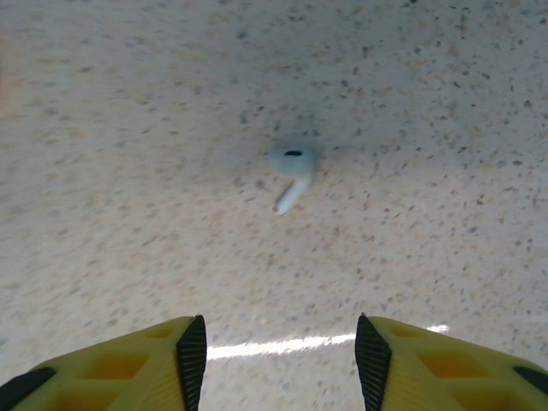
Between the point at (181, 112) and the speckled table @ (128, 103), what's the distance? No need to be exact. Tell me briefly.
roughly 3cm
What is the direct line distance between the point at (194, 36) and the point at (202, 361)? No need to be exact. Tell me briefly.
About 14cm.
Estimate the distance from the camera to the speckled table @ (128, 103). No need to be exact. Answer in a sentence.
It's about 16cm away.
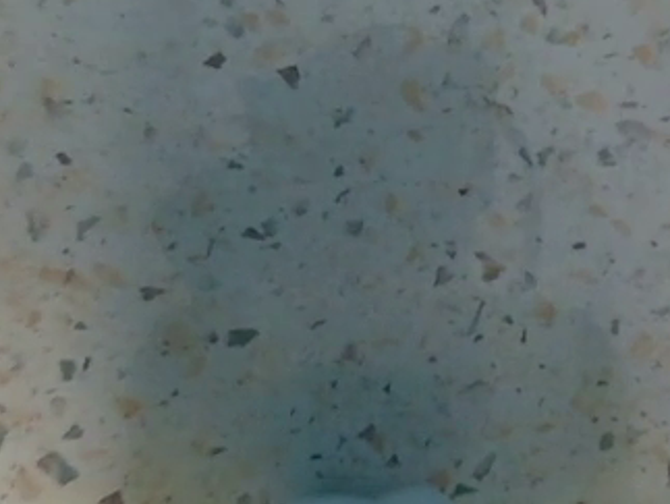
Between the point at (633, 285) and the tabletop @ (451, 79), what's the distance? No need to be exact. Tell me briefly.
roughly 3cm
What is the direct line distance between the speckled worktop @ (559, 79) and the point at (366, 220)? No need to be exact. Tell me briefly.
About 3cm.
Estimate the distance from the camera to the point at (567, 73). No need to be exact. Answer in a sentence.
It's about 9cm away.
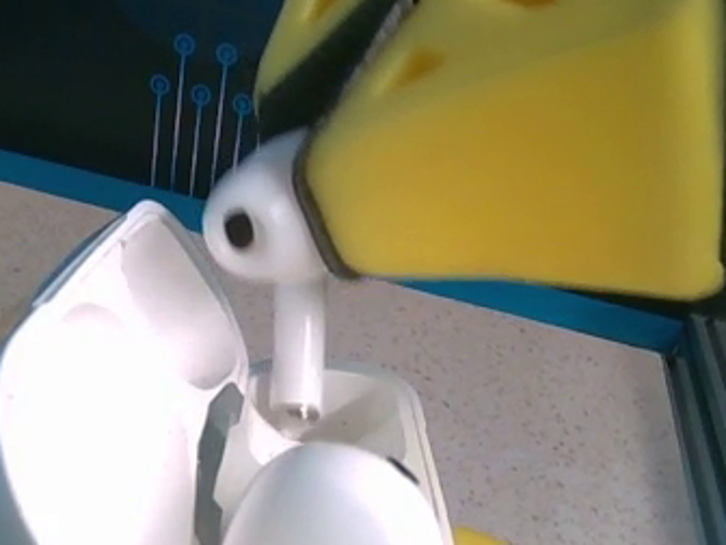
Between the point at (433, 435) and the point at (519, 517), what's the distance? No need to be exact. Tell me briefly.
roughly 7cm
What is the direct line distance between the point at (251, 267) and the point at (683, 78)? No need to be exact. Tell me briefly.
About 4cm.
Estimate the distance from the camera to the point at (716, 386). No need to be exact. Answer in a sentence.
It's about 63cm away.
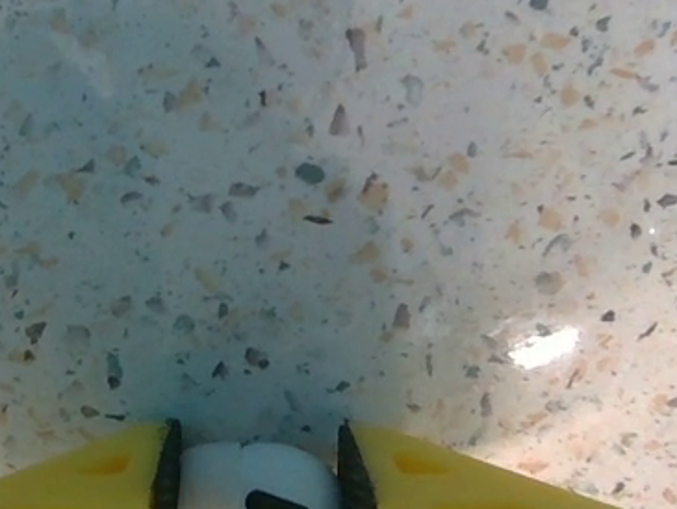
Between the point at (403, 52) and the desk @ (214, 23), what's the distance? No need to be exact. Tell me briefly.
roughly 2cm
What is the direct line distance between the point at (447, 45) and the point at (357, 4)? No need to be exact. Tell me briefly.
About 1cm.
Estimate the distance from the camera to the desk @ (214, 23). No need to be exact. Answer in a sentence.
It's about 8cm away.
